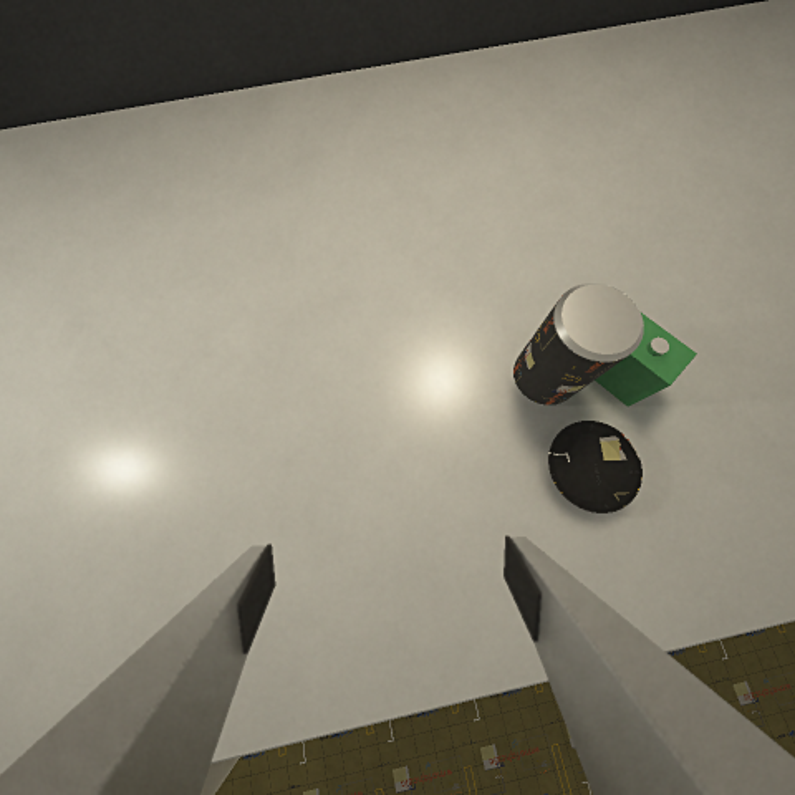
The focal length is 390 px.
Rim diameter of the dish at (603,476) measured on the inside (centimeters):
8.3cm
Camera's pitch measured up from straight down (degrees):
17°
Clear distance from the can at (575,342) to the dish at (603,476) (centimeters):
2.4cm
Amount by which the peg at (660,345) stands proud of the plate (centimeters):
0.7cm
